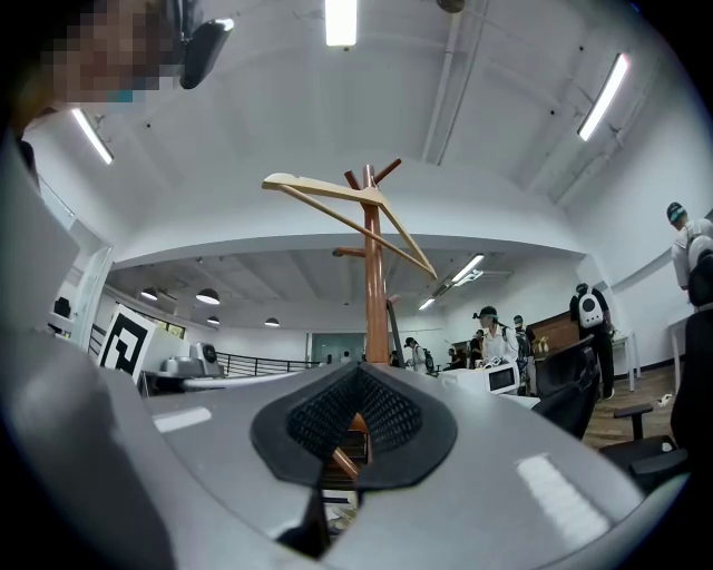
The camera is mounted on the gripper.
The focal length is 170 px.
Less than 3 ft from the camera: is that where the spot at x=458, y=206 is? -> nope
Compute the depth of the brown wooden coat rack at x=375, y=278 in camera coordinates. Answer in feet. No need to be exact. -> approx. 1 ft
Can you tell if the spot at x=247, y=164 is closer to the camera than the spot at x=295, y=357? -> yep
Quick one: depth of the spot at x=420, y=277? Answer in feet. No need to be exact. -> approx. 16 ft
